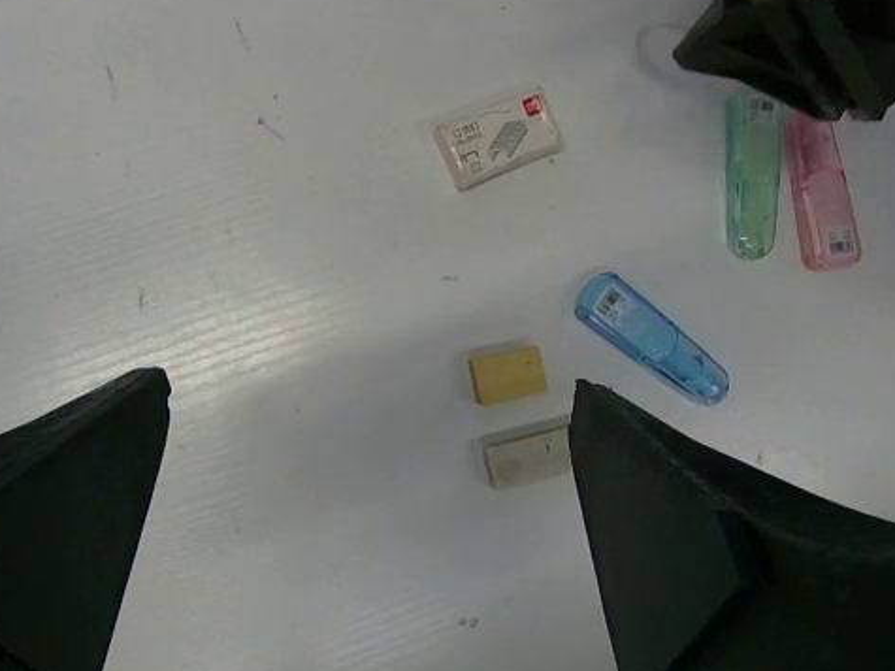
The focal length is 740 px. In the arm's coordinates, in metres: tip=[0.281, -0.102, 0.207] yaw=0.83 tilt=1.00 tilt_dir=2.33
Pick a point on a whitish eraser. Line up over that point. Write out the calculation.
Whitish eraser: at (530, 455)
Where the gripper would land: (331, 395)
Offset right in the picture ≈ 0.091 m
Offset up in the picture ≈ -0.027 m
Picture right, in the arm's axes = (cos(yaw), sin(yaw)) = (cos(0.83), sin(0.83)) = (0.675, 0.738)
Picture up, in the arm's axes = (-sin(yaw), cos(yaw)) = (-0.738, 0.675)
Move = offset right × picture right + offset up × picture up = 0.091 × (0.675, 0.738) + (-0.027) × (-0.738, 0.675) = (0.081, 0.049) m
Target = tip + move = (0.281, -0.102) + (0.081, 0.049) = (0.362, -0.053) m
Distance to move = √(0.081² + 0.049²) = 0.095 m
Lined up to begin with (within 0.02 m)? 0.095 ≥ 0.02, so no
